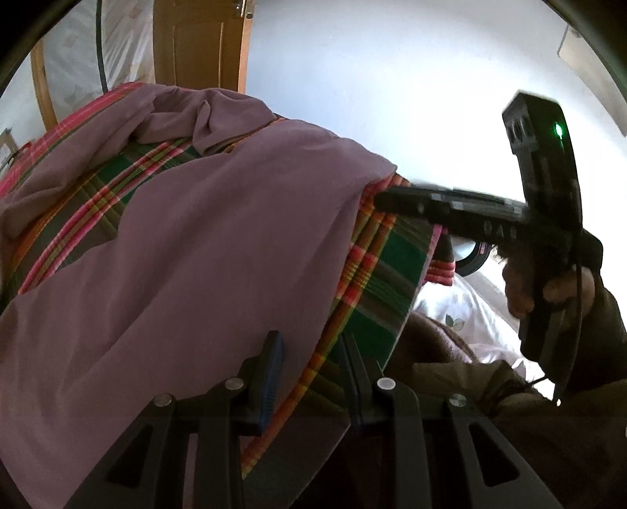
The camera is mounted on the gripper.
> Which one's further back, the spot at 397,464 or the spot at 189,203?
Between the spot at 397,464 and the spot at 189,203, the greater distance from the camera belongs to the spot at 189,203.
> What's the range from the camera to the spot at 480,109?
The range from the camera to the spot at 480,109 is 57.0 cm.
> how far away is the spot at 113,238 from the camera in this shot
From where the picture was taken, the spot at 113,238 is about 13.7 cm away.
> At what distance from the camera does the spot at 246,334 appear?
Measured from the camera, the spot at 246,334 is 12.2 cm away.
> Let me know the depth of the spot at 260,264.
In camera coordinates, the spot at 260,264 has a depth of 13.9 cm.
